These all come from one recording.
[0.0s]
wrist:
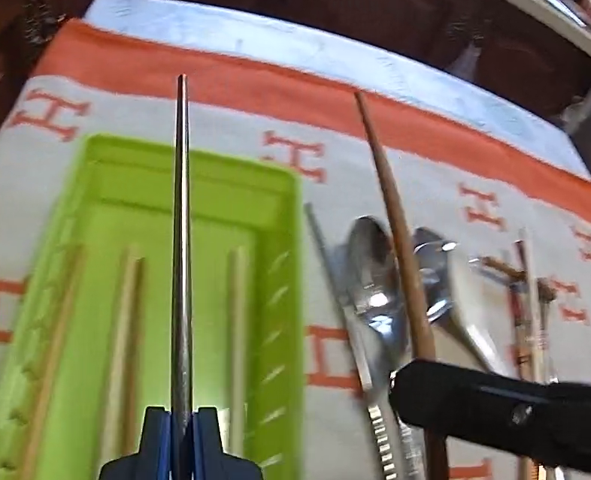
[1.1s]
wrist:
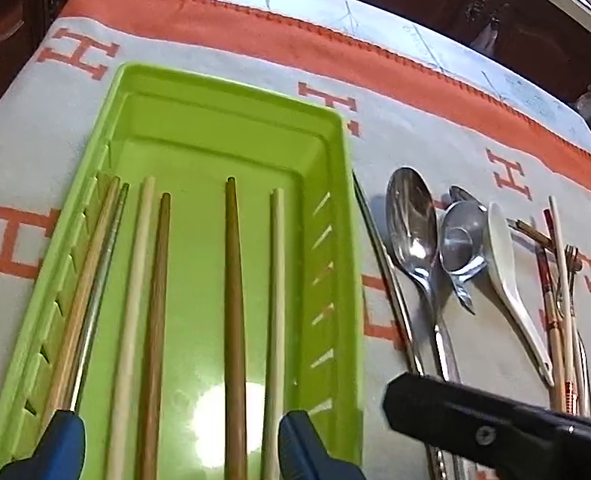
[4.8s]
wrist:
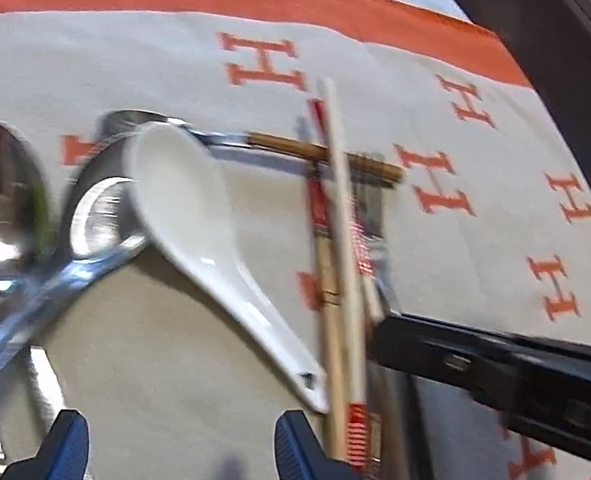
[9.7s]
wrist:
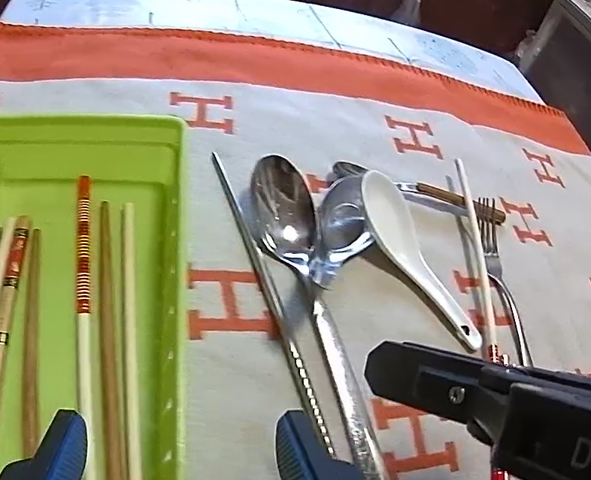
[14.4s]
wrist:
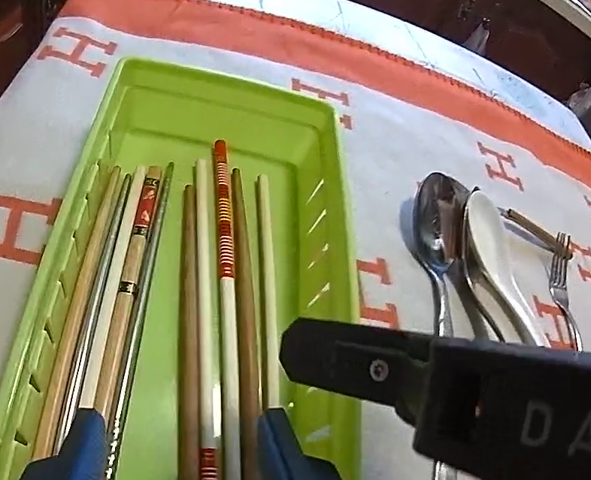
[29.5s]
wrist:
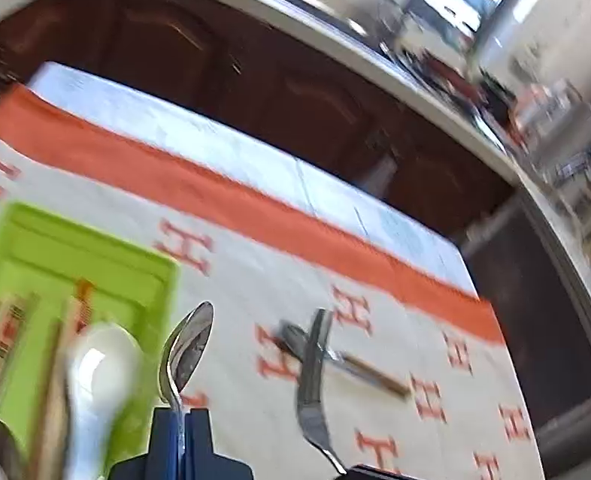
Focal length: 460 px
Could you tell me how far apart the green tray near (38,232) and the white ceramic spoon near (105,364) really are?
Estimated: 9.6 cm.

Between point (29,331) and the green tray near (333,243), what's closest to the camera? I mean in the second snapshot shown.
Point (29,331) is nearer.

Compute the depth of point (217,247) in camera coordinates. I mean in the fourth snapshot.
I'd estimate 24.9 cm.

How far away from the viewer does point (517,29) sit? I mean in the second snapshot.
Its depth is about 88.0 cm.

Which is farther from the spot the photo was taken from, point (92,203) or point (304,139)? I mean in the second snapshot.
Point (304,139) is deeper.

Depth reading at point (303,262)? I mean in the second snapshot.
It's roughly 22.9 cm from the lens.

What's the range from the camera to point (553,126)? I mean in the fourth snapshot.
The depth is 49.6 cm.

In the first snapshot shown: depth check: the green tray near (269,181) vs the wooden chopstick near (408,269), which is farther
I think the green tray.

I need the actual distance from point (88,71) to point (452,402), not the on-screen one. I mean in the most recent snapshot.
It comes to 88.2 cm.

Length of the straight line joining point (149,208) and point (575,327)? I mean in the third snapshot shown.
Around 27.9 cm, point to point.

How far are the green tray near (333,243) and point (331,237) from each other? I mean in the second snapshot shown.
My estimate is 0.5 cm.

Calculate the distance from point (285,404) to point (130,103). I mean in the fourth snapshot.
Estimated: 22.8 cm.

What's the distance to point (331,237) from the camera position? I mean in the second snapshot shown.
It's 21.1 cm away.

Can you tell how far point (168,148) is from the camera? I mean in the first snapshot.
It's 23.4 cm away.

